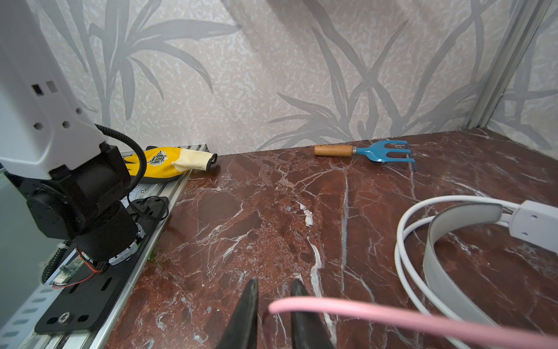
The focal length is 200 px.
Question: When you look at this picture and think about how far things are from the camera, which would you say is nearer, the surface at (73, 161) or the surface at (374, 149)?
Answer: The surface at (73, 161)

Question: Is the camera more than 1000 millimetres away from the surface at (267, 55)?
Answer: No

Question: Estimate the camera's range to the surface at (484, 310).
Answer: 194 millimetres

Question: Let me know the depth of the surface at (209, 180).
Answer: 415 millimetres

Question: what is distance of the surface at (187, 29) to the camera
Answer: 422 millimetres

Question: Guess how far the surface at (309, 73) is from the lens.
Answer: 468 millimetres

